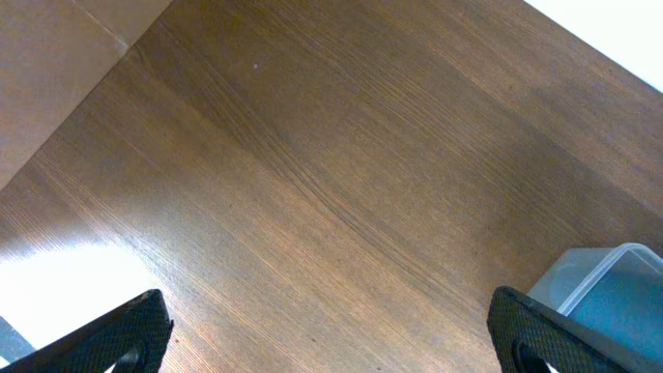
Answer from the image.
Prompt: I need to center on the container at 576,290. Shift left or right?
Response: right

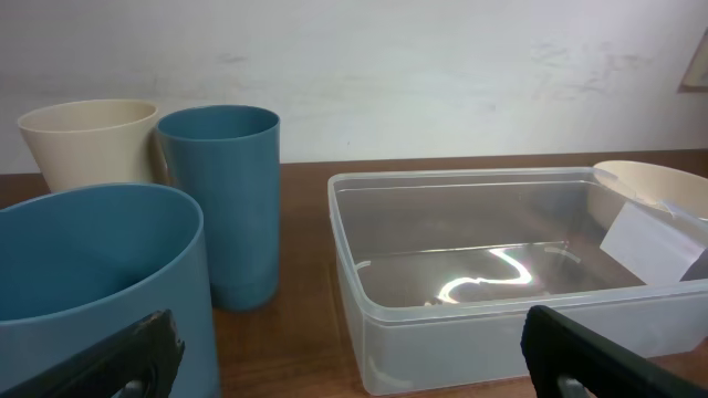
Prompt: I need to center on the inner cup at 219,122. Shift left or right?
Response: left

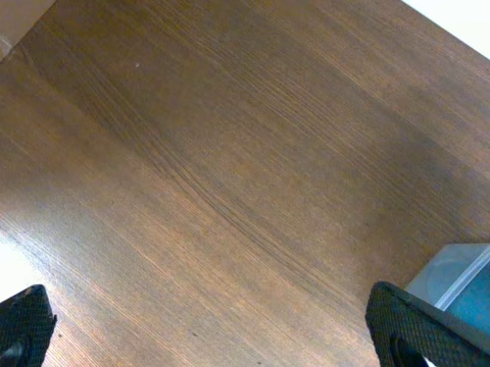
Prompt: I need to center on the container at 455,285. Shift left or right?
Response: right

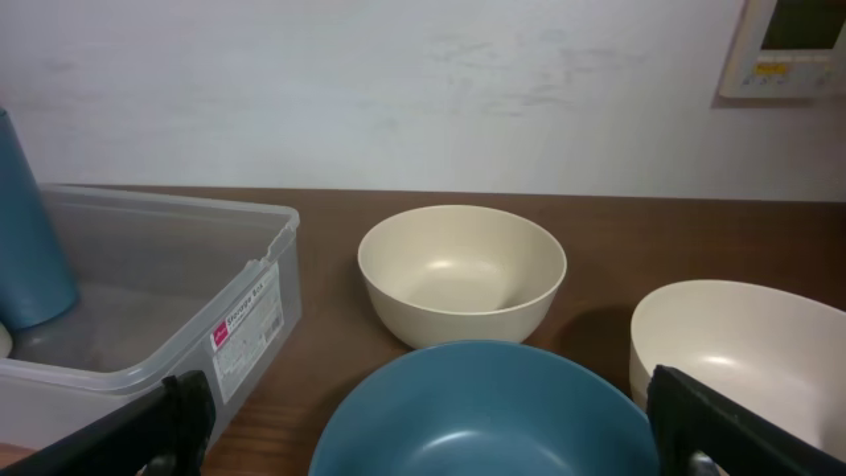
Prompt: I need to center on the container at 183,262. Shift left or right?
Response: left

